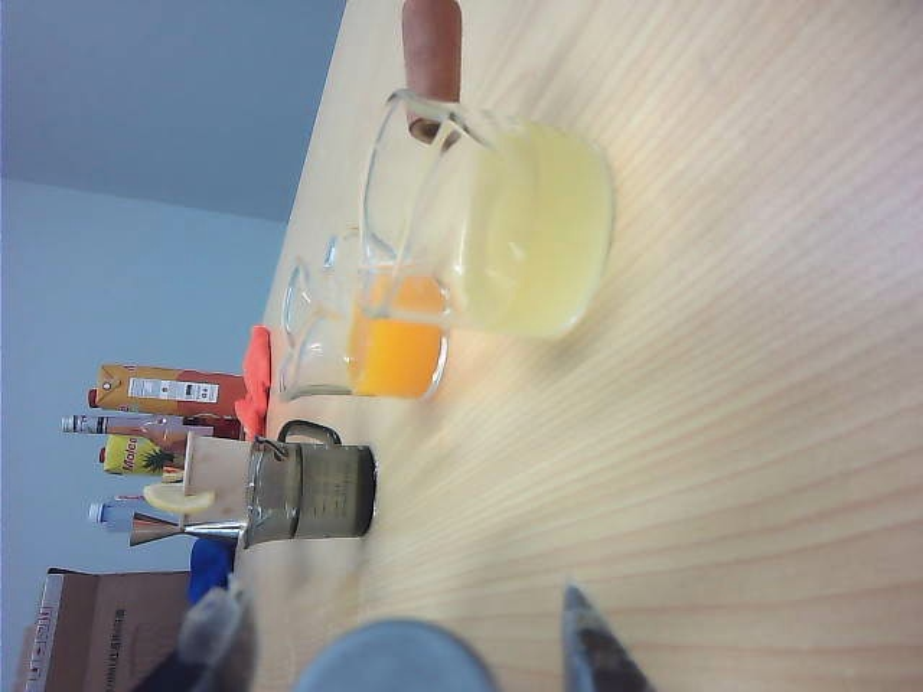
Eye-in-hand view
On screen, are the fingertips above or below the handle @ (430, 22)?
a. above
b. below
b. below
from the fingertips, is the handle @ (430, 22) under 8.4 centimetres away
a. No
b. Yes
a. No
